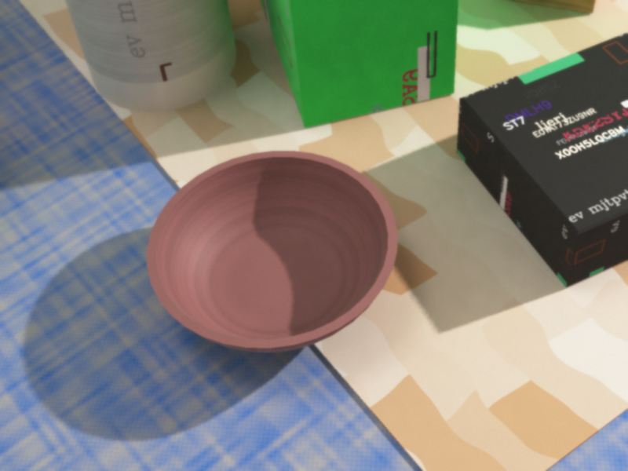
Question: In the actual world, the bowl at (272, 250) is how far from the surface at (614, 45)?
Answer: ~0.141m

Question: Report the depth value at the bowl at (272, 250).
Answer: ~0.325m

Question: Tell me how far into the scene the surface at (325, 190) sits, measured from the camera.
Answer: ~0.326m

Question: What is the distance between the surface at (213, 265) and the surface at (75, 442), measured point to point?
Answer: ~0.072m

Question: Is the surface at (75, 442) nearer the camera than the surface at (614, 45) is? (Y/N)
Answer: Y

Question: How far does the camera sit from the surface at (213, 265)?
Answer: ~0.322m

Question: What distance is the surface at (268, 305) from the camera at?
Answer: ~0.311m

